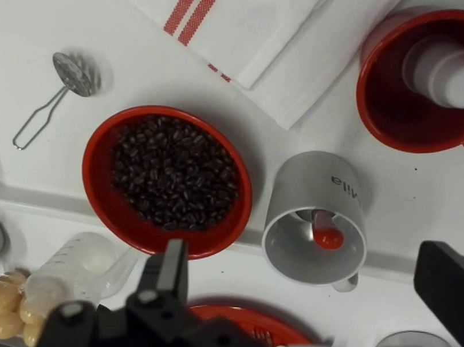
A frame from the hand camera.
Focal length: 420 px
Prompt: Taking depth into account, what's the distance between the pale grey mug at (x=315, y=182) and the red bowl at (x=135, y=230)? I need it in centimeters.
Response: Around 19.5 cm

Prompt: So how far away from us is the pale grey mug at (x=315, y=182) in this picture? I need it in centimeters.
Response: Around 34.6 cm

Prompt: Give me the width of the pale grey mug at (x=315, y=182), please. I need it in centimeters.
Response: Around 7.7 cm

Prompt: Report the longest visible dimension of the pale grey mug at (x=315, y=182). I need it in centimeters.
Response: Around 11.9 cm

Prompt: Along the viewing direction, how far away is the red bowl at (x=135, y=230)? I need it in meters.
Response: Around 0.437 m

